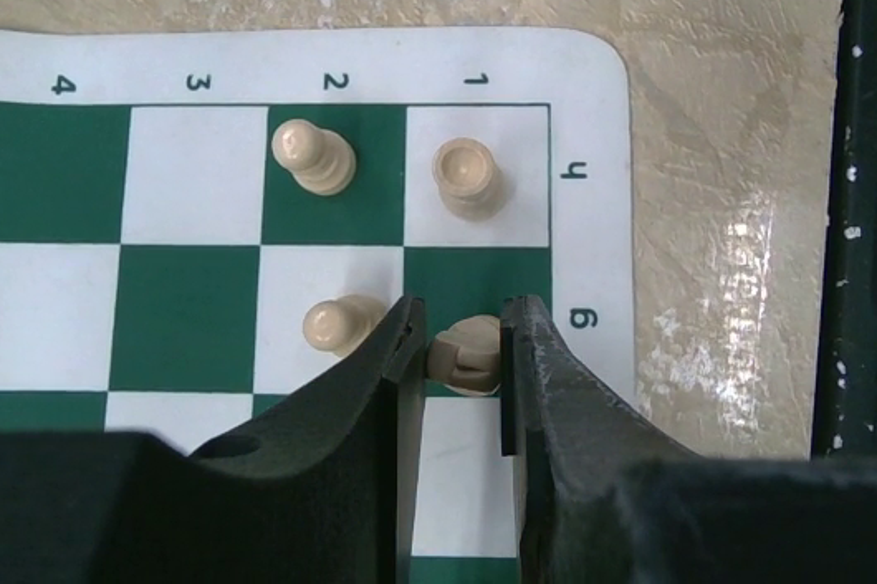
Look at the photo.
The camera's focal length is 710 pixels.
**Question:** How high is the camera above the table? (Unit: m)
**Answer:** ~0.181 m

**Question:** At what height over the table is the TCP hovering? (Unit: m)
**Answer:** ~0.031 m

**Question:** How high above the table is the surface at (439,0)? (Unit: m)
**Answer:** ~0.000 m

